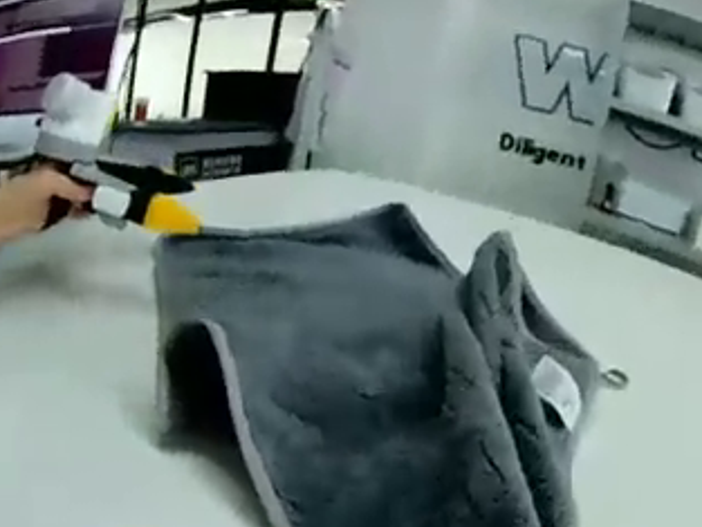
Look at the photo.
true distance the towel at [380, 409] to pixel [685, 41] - 2849 mm
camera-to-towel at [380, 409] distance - 257 mm
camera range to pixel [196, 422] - 256 mm
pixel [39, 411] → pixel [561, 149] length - 2854 mm
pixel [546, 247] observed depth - 852 mm
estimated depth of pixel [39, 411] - 236 mm
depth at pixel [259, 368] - 273 mm
